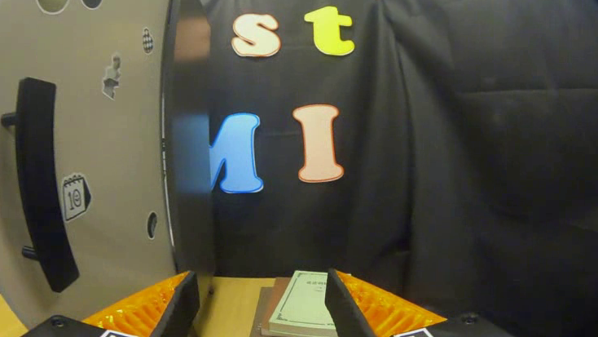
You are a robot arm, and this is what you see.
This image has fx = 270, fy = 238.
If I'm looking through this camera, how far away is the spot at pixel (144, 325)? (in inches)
It's roughly 2.9 inches from the lens.
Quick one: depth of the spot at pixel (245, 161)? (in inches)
36.5 inches from the camera.
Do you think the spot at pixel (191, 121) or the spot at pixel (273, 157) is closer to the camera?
The spot at pixel (191, 121).
